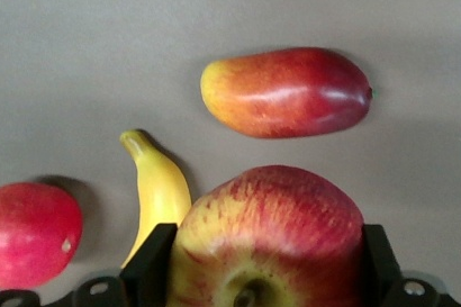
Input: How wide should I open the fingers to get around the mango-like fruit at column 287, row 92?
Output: around 6.1 centimeters
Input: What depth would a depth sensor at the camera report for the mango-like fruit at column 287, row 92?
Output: around 29.2 centimeters
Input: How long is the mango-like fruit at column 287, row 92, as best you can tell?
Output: around 11.8 centimeters
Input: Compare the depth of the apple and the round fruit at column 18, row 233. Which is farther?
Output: the round fruit
